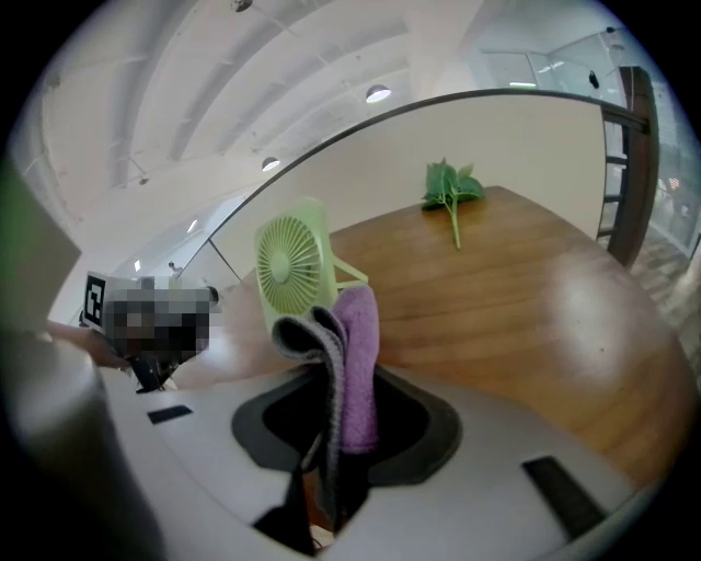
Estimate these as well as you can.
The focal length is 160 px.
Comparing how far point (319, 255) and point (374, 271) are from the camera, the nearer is point (319, 255).
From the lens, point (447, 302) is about 16 centimeters away.
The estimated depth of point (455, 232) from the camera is 24 centimeters.
